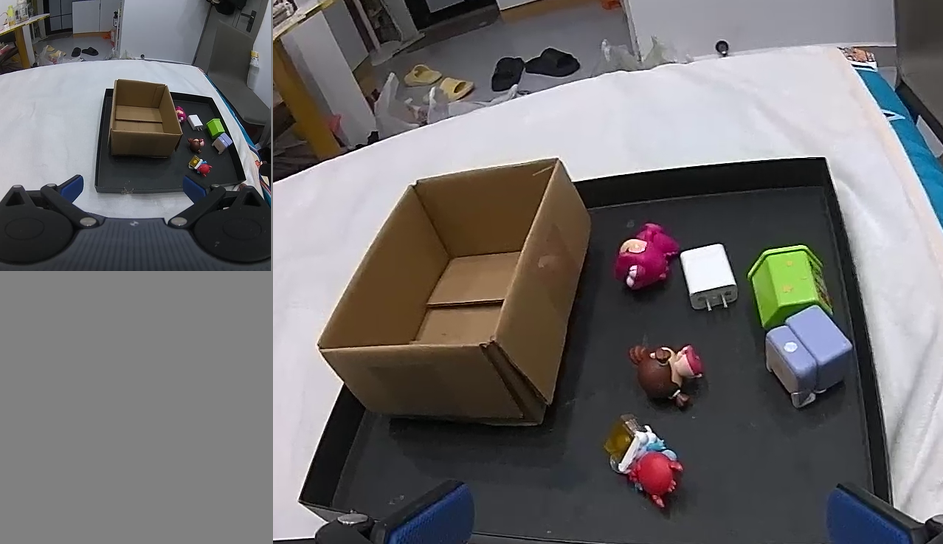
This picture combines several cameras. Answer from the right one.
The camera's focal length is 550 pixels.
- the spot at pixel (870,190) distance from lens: 46.8 cm
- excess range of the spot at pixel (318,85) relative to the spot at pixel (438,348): 139.4 cm
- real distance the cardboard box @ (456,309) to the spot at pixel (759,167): 30.1 cm
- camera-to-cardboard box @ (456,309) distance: 47.5 cm
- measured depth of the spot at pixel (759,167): 49.0 cm
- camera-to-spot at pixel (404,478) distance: 37.4 cm
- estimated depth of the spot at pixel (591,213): 54.3 cm
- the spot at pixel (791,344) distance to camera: 33.1 cm
